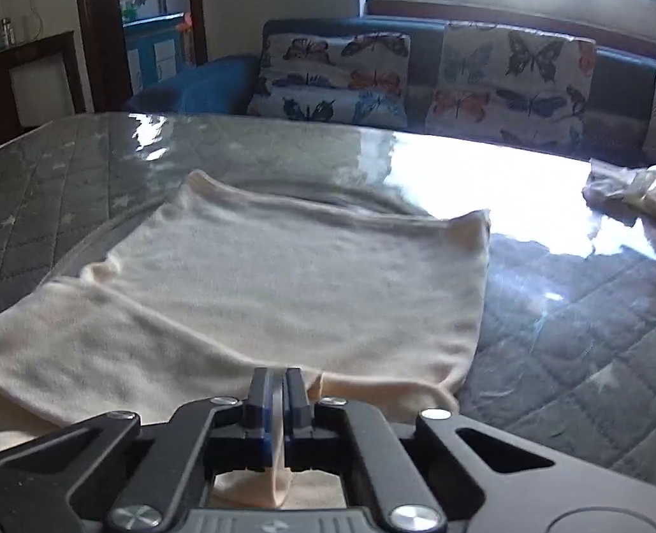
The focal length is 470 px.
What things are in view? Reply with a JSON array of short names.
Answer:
["cream cloth", "table", "gripper", "sofa", "patterned cushions"]
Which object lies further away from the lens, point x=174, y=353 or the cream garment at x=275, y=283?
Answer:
The cream garment at x=275, y=283.
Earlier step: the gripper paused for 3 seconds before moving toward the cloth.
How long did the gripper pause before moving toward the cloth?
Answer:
3 seconds
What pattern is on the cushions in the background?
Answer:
The cushions have a pattern of butterflies in various colours.
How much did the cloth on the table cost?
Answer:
I can't tell the cloth's price from the photo.
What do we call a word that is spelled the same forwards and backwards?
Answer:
A word spelled the same in both directions is called a palindrome.
